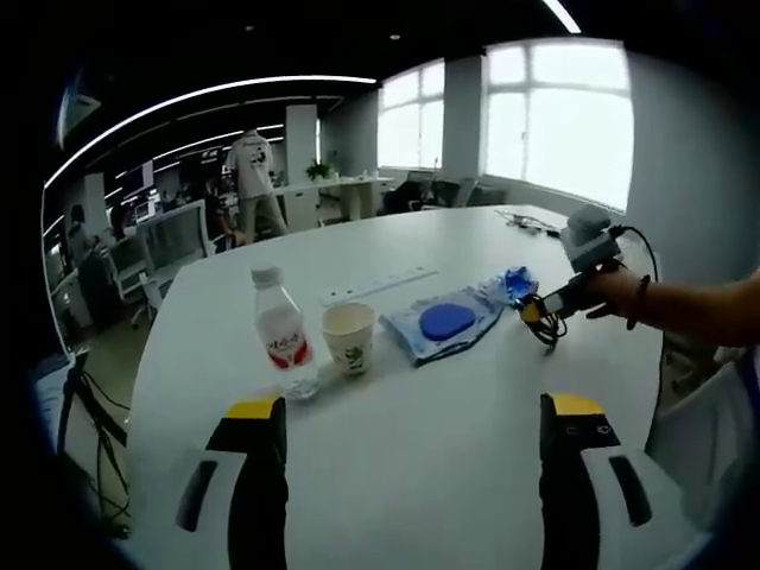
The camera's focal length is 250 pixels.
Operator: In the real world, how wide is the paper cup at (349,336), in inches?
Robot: 2.3
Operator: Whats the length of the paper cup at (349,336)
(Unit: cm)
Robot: 9.8
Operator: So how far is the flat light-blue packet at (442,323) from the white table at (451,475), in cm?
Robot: 25.2
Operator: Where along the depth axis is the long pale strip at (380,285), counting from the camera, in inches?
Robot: 21.9
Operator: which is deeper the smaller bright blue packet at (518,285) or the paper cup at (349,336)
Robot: smaller bright blue packet
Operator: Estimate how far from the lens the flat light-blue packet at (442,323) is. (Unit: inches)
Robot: 16.4
